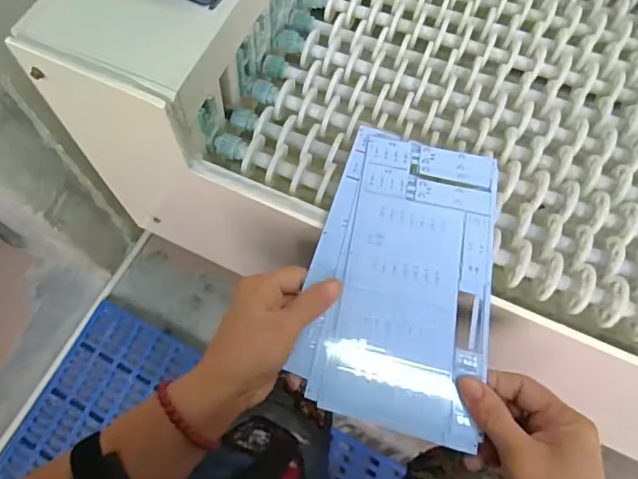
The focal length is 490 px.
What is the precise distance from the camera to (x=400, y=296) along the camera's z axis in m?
0.387

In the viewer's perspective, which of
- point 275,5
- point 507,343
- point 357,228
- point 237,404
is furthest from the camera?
point 507,343

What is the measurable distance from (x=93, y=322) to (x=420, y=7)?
1.125m

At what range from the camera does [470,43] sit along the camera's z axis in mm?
501

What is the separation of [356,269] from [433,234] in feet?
0.226

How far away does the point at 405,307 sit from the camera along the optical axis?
384mm

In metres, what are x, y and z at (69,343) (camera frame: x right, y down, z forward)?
(-0.656, 0.269, 1.255)

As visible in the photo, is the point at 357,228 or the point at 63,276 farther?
the point at 63,276

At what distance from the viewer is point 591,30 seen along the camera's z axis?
515mm

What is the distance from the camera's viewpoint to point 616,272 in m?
0.420

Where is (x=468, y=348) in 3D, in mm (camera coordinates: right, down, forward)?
(104, 74, 379)

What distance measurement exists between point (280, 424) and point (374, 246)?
1.132 ft

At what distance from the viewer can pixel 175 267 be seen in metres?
1.342

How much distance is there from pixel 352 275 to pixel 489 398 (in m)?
0.119

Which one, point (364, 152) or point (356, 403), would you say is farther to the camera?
point (364, 152)

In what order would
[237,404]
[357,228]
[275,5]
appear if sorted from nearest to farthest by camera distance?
1. [237,404]
2. [357,228]
3. [275,5]

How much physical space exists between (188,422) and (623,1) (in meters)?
0.592

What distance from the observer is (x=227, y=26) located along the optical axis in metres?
0.362

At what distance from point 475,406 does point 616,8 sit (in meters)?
0.451

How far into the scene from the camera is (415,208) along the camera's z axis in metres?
0.407

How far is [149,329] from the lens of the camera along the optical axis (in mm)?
1244

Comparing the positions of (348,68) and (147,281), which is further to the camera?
(147,281)

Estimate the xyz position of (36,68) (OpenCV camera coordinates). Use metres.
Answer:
(-0.229, -0.137, 0.354)
